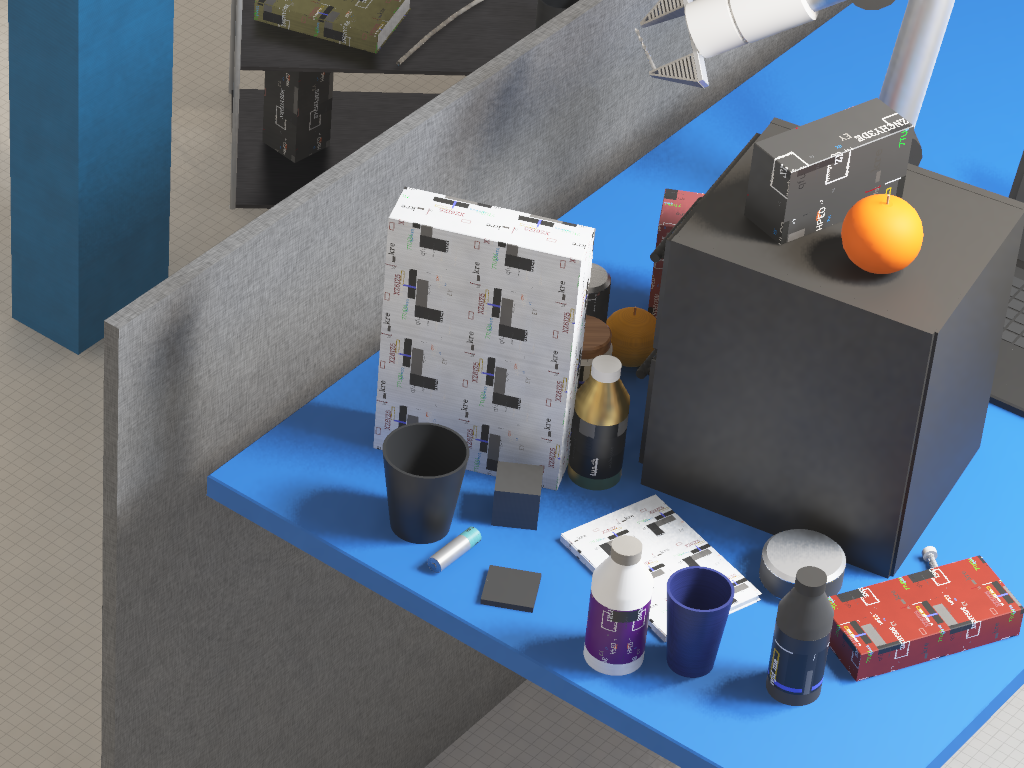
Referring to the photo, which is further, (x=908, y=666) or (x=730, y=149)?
(x=730, y=149)

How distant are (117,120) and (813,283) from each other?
187.6 cm

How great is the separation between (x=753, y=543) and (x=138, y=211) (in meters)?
1.851

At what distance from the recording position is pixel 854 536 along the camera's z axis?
3771 mm

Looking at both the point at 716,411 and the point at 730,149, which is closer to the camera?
the point at 716,411

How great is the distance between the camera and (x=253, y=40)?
5675 millimetres

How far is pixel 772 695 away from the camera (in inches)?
142.91

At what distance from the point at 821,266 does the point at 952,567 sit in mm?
343

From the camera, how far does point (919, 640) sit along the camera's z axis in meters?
3.661

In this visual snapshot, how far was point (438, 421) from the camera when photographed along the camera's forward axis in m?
3.836

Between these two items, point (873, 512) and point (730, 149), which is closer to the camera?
point (873, 512)

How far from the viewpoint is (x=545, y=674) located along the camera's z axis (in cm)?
364.5

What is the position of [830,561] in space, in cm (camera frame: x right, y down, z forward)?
(32.0, 17.9, 374.2)

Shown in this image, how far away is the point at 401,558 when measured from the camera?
3750 mm

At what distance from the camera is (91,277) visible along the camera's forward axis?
5.403 m

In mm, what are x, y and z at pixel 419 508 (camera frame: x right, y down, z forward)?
(-93, 125, 3730)

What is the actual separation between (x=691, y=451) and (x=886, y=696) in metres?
0.343
